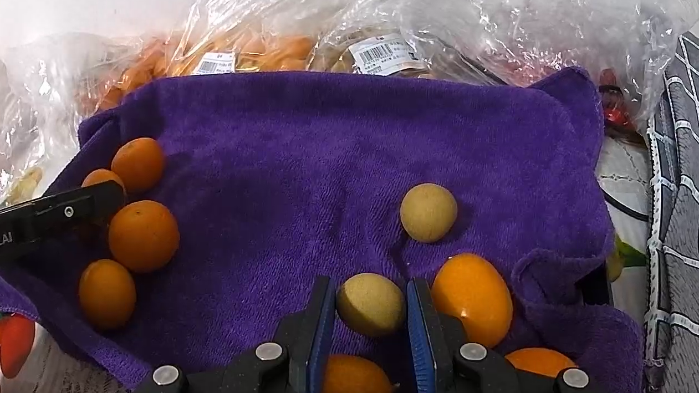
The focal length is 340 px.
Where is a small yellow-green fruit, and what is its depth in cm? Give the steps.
Location: (368, 299)
Edges: (370, 273), (370, 336)
Span in the image = 336 - 273 = 63 px
Physical span ~ 2.2 cm
Distance from the camera = focal length * physical span / span in the image = 340 * 2.2 / 63 = 11.9 cm
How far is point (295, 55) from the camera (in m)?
0.266
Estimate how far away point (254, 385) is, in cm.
6.4
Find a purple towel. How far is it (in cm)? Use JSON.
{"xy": [288, 174], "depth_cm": 19.9}
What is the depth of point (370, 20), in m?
0.251
